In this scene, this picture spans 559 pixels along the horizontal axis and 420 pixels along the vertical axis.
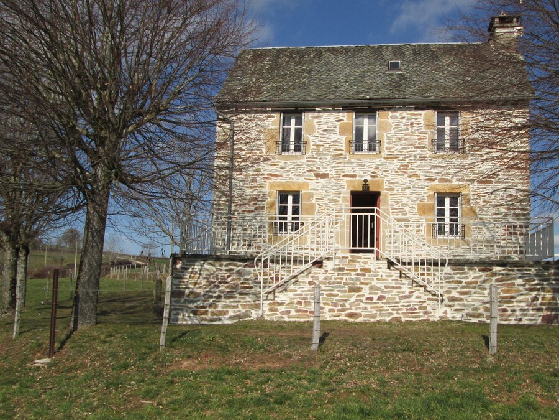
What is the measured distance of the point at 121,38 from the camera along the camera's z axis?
936 cm

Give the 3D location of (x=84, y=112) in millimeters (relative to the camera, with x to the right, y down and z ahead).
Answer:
(-3510, -1745, 9291)

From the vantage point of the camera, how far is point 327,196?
15.1 m

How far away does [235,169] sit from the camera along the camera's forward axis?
10627mm

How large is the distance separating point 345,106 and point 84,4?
8.27 meters

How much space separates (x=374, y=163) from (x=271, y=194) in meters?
3.29

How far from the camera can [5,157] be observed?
1015 cm

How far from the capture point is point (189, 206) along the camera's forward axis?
10.6 m

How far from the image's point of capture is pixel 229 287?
11.8 meters

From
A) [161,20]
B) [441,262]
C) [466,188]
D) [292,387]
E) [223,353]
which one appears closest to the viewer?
[292,387]

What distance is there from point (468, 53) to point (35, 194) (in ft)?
31.2

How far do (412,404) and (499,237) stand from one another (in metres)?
8.28

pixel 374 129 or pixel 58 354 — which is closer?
pixel 58 354

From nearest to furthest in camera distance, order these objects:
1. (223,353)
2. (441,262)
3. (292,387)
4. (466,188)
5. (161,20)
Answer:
1. (292,387)
2. (223,353)
3. (161,20)
4. (441,262)
5. (466,188)

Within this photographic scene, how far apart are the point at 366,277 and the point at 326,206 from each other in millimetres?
4115

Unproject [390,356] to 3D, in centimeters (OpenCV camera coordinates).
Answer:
(178, 233, 782)

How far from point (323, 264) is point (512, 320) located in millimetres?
4503

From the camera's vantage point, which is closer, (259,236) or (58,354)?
(58,354)

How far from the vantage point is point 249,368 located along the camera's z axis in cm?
748

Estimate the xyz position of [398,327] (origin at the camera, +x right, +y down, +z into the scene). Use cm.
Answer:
(249, 246, 1028)

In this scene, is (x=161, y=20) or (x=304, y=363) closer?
(x=304, y=363)

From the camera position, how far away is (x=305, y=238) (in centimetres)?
1404

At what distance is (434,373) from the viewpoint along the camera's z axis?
696 centimetres
